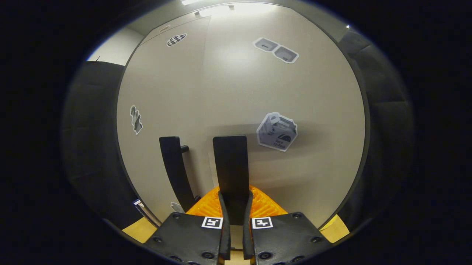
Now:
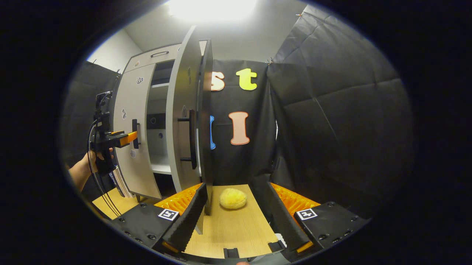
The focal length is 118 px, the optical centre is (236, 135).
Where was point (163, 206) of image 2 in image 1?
on the gripper
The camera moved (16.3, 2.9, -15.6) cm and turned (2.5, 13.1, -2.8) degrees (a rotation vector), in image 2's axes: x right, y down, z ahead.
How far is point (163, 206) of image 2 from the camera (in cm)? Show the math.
Same point in image 1: it moves with the camera, so can't triangulate
Estimated depth ~ 6.7 cm
